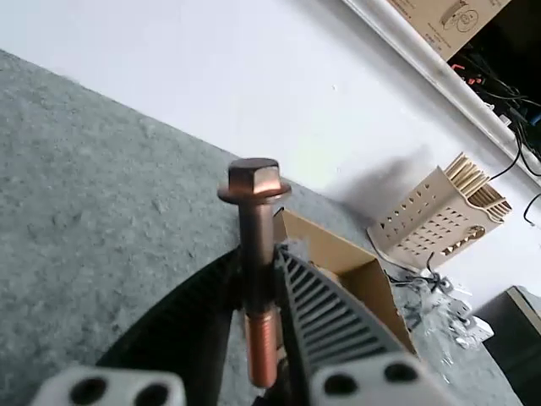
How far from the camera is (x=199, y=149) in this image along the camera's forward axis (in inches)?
19.28

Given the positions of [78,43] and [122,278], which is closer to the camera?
[122,278]

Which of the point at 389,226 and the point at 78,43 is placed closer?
the point at 78,43

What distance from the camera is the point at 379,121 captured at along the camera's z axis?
0.578 m

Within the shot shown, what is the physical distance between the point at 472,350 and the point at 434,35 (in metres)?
0.464

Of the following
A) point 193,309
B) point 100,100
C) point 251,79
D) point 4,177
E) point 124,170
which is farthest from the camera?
point 251,79

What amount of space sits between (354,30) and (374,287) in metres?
0.313

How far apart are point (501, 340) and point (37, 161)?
1346mm

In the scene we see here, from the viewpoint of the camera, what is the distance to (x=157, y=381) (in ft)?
0.240

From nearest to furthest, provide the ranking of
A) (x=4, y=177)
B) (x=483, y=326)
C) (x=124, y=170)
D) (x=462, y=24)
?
(x=4, y=177)
(x=124, y=170)
(x=462, y=24)
(x=483, y=326)

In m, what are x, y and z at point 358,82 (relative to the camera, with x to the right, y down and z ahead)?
(0.120, -0.165, 0.521)

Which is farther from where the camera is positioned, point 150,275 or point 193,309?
point 150,275

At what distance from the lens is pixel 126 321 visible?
0.255 metres

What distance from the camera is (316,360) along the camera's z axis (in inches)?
3.31

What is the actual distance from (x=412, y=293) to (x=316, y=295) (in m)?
0.520

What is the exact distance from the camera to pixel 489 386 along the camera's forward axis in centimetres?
53.3

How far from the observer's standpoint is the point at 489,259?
947 millimetres

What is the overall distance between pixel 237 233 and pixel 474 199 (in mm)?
431

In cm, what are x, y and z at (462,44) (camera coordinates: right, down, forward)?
(27.8, -23.0, 55.2)

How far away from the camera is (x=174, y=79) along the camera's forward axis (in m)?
0.447

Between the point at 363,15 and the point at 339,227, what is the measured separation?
300 millimetres

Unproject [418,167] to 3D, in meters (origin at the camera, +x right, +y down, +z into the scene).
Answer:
(0.262, -0.063, 0.674)

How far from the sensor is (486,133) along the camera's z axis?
635mm
